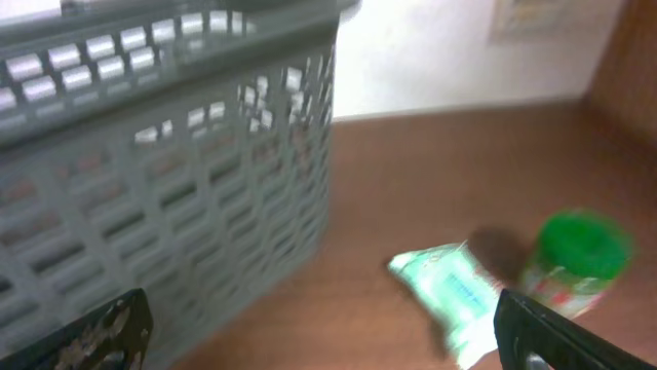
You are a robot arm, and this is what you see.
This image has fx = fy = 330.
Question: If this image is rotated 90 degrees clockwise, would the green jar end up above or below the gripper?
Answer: below

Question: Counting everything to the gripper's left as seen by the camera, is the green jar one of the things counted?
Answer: no

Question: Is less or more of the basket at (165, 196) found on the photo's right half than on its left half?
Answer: less

